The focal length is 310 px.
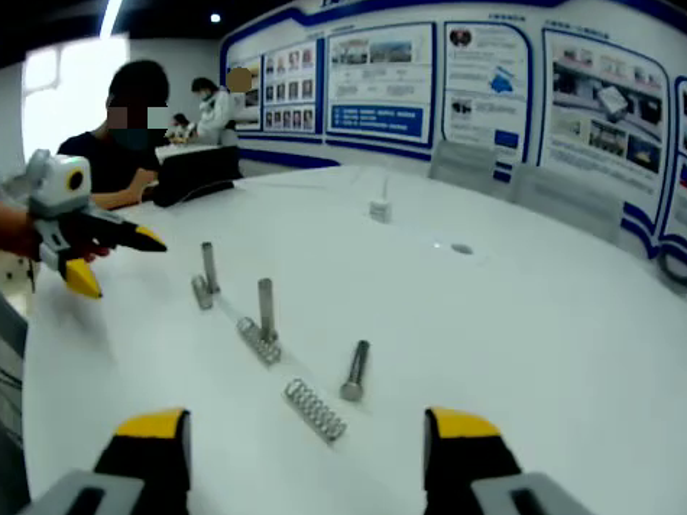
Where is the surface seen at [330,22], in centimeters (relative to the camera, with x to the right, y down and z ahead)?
(-5.0, -233.9, 236.9)

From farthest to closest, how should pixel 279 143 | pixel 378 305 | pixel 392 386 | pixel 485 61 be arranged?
1. pixel 279 143
2. pixel 485 61
3. pixel 378 305
4. pixel 392 386

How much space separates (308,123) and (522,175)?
8.540 ft

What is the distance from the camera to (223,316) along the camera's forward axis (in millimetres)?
278

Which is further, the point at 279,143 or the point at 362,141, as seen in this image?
the point at 279,143

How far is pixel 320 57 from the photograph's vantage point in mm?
2617

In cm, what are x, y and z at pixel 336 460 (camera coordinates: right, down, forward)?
(-0.1, 12.4, 15.7)

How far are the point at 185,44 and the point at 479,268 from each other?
16.401 ft

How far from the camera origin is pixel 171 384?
0.192 meters

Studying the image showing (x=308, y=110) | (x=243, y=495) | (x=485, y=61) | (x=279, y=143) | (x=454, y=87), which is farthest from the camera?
(x=279, y=143)

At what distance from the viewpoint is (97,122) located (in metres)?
2.678

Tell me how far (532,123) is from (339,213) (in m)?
1.788

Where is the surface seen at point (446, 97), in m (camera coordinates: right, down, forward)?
(0.790, -1.182, 1.957)

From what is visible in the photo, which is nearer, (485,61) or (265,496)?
(265,496)

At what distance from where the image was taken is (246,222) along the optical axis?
1.738 feet

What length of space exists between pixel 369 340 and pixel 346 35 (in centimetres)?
297.9

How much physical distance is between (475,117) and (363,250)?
1961 millimetres

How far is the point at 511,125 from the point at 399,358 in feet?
6.786

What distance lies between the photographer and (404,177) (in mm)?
1076

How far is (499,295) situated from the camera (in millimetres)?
354

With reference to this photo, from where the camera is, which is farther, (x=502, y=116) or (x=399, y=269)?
(x=502, y=116)

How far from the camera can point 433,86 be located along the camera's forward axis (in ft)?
6.527

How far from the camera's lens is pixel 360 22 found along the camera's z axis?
216.6 cm
